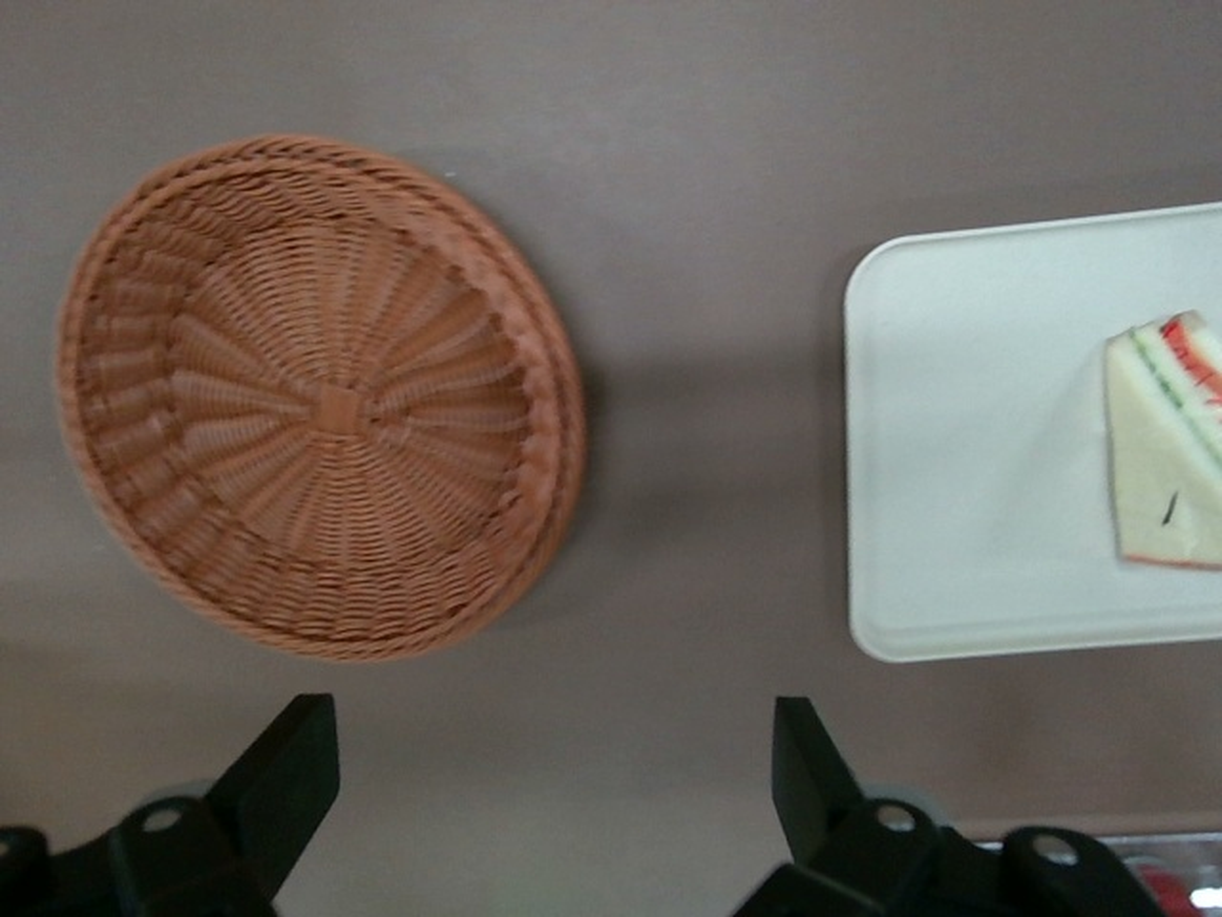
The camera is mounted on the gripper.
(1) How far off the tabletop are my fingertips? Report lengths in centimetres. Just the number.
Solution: 30.0
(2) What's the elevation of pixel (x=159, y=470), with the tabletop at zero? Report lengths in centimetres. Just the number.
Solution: 2.7
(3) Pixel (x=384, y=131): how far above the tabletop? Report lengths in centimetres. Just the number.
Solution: 0.0
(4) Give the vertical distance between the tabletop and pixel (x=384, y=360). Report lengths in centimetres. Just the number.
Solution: 1.7
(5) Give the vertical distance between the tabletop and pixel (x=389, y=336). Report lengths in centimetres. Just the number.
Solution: 1.8
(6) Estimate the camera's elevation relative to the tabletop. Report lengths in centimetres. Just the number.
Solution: 43.9
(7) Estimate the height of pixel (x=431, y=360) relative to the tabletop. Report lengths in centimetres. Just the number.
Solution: 1.7
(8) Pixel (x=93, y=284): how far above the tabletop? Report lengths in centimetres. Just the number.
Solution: 5.7
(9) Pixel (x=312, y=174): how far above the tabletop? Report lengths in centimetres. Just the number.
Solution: 5.1
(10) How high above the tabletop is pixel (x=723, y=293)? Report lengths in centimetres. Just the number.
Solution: 0.0
